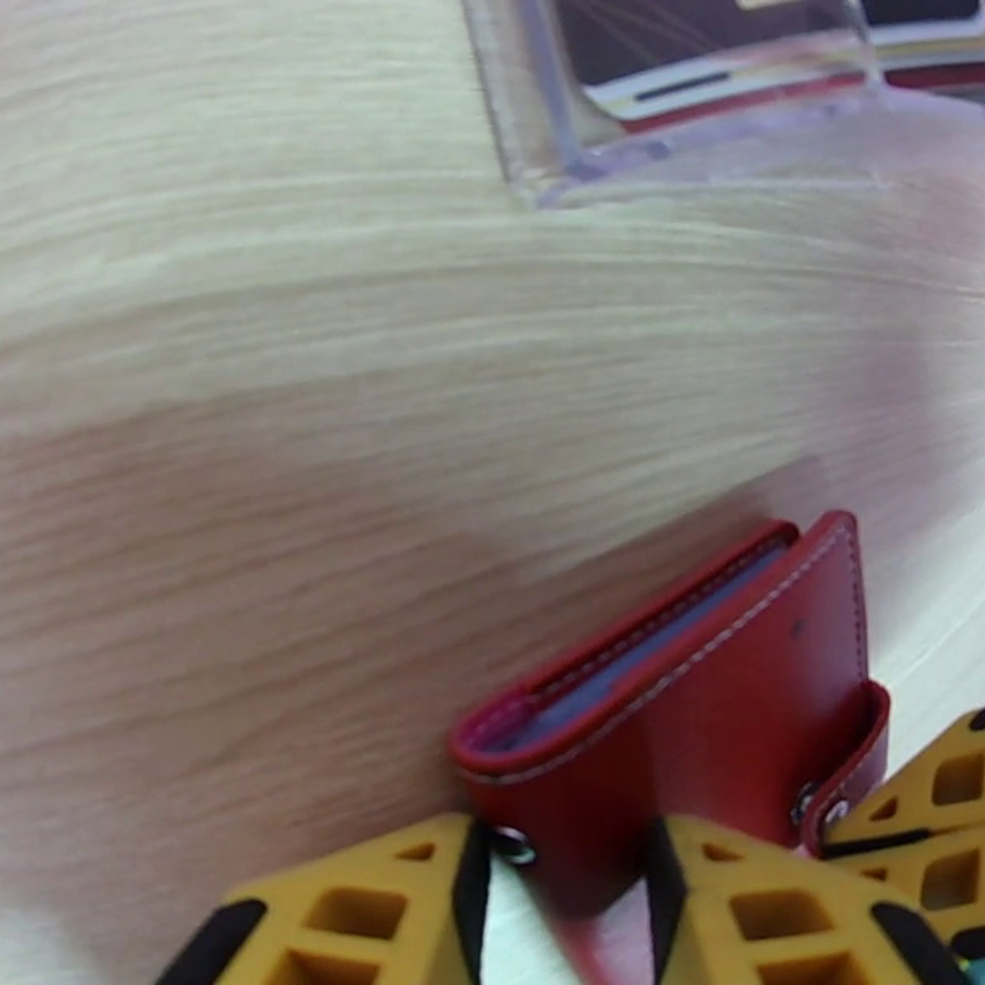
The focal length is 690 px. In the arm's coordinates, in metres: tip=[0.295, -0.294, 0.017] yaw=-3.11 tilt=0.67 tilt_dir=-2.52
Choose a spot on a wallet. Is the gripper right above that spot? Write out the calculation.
Wallet: pixel (724, 705)
Going straight down, the gripper lands at: (573, 838)
Gap right in the picture ≈ 0.023 m
Gap up in the picture ≈ 0.018 m
Picture right, in the arm's axes = (cos(yaw), sin(yaw)) = (cos(-3.11), sin(-3.11)) = (-1.000, -0.032)
Picture up, in the arm's axes = (-sin(yaw), cos(yaw)) = (0.032, -1.000)
Move = gap right × picture right + gap up × picture up = 0.023 × (-1.000, -0.032) + 0.018 × (0.032, -1.000) = (-0.022, -0.019) m
Target = tip + move = (0.295, -0.294) + (-0.022, -0.019) = (0.273, -0.313) m
Distance to move = √((-0.022)² + (-0.019)²) = 0.029 m
Lined up (within 0.02 m)? 0.029 ≥ 0.02, so no
